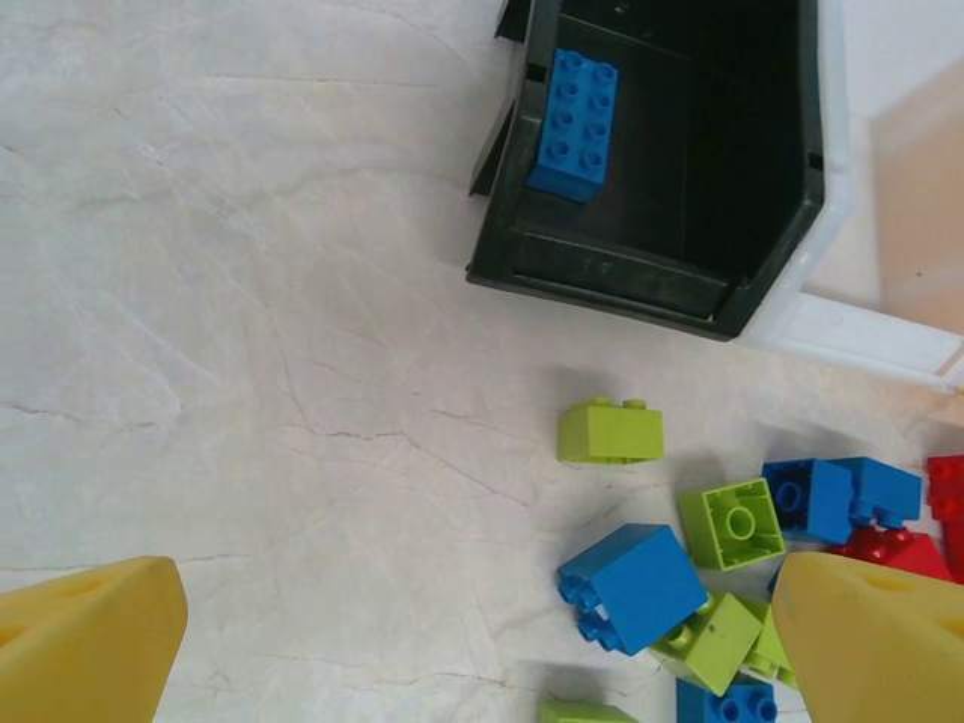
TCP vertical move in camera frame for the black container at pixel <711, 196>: Up.
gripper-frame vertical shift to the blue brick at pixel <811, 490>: Down by 8.1 cm.
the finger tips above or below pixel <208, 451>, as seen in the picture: Below.
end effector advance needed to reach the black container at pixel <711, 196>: 21.3 cm.
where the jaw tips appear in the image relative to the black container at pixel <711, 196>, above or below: Below.
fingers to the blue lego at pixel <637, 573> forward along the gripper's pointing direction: 9.2 cm.
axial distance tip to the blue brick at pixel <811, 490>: 12.7 cm.
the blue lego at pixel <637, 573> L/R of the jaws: Right.
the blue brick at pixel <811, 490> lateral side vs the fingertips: Right.
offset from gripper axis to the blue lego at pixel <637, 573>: Right by 6.0 cm; down by 9.1 cm.
